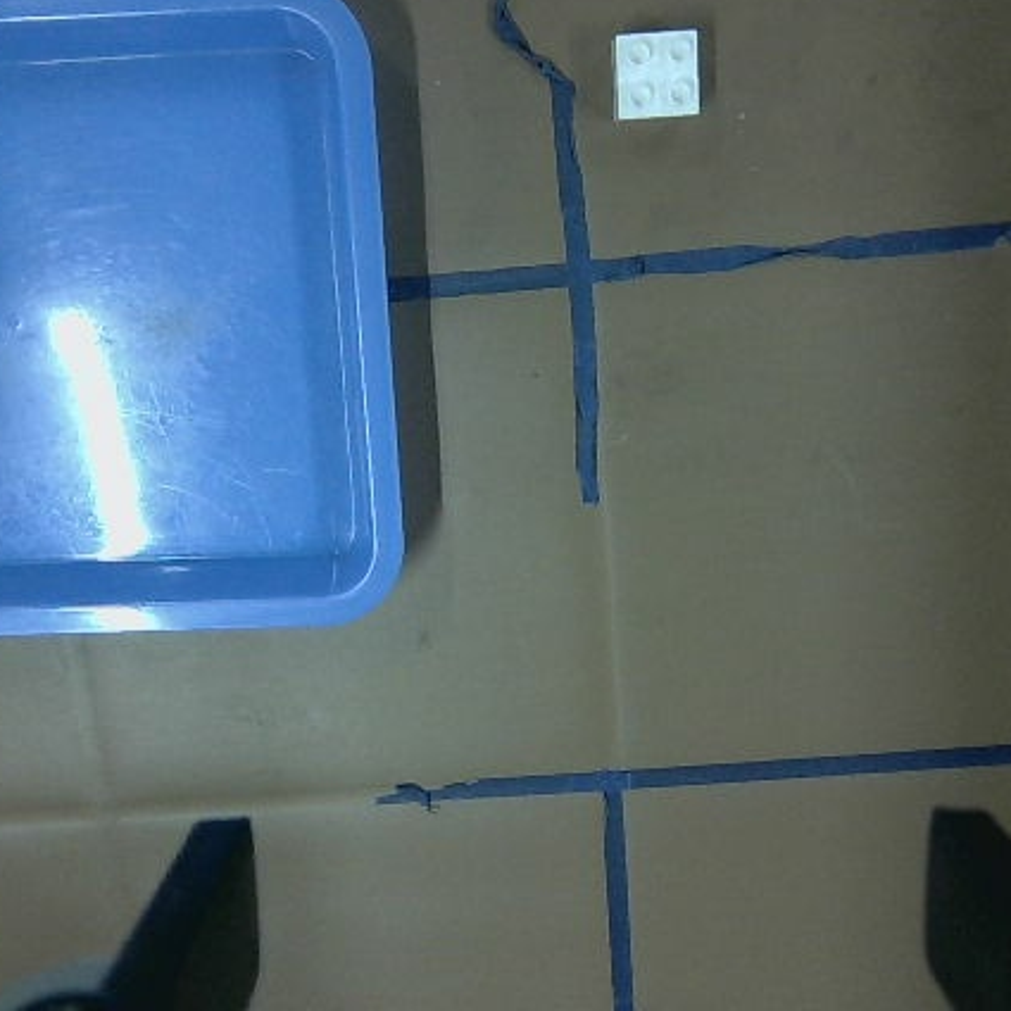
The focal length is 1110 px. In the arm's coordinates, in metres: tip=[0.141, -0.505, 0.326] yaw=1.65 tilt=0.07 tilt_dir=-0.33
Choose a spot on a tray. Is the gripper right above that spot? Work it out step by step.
Tray: at (65, 355)
Where the gripper would land: (551, 440)
Error right in the image ≈ -0.211 m
Error up in the image ≈ 0.042 m
Image right, in the arm's axes = (cos(yaw), sin(yaw)) = (cos(1.65), sin(1.65)) = (-0.079, 0.997)
Image up, in the arm's axes = (-sin(yaw), cos(yaw)) = (-0.997, -0.079)
Move = error right × image right + error up × image up = -0.211 × (-0.079, 0.997) + 0.042 × (-0.997, -0.079) = (-0.025, -0.214) m
Target = tip + move = (0.141, -0.505) + (-0.025, -0.214) = (0.116, -0.719) m
Distance to move = √((-0.025)² + (-0.214)²) = 0.215 m
Lined up (within 0.02 m)? 0.215 ≥ 0.02, so no
